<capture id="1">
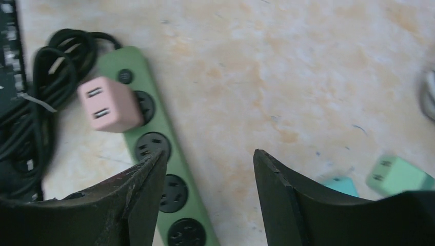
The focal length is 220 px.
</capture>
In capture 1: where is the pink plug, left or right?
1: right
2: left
2
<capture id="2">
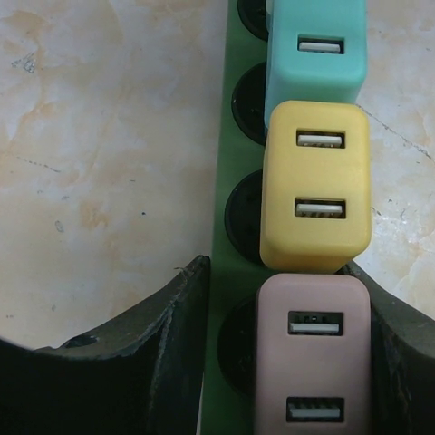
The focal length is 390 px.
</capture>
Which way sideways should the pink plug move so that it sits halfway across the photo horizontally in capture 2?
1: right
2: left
2
